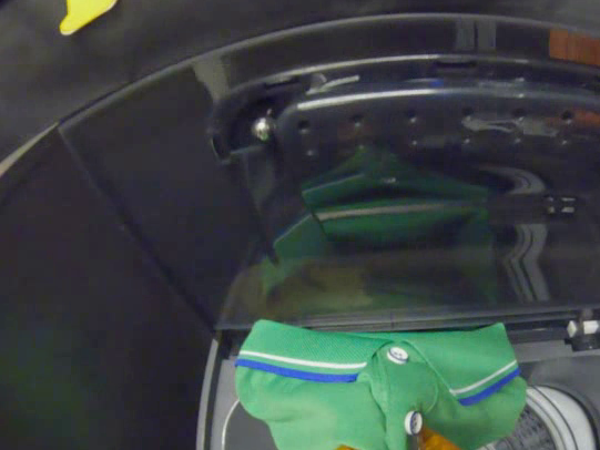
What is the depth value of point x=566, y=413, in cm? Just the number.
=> 18.2
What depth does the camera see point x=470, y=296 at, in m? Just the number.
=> 0.199
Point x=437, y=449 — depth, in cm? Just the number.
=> 9.6
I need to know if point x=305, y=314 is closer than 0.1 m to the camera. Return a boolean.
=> false
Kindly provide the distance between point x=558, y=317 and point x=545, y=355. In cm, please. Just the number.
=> 3.2
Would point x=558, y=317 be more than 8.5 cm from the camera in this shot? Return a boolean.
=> true
